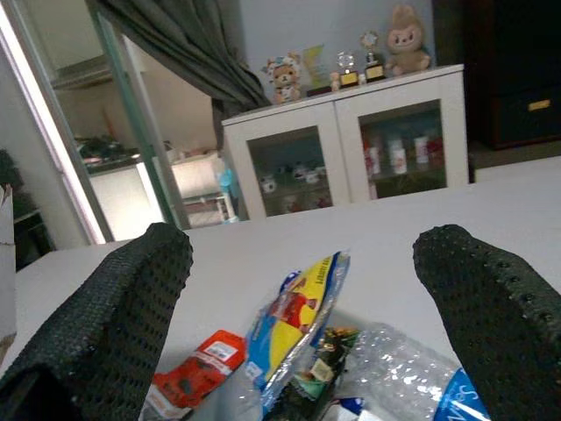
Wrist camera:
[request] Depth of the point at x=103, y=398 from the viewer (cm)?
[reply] 6.1
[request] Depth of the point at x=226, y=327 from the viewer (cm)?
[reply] 38.7
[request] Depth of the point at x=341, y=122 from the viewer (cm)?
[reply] 102.5
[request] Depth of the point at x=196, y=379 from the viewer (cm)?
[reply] 32.1
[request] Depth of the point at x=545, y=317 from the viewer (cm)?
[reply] 6.0
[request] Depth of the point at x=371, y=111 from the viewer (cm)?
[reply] 100.0
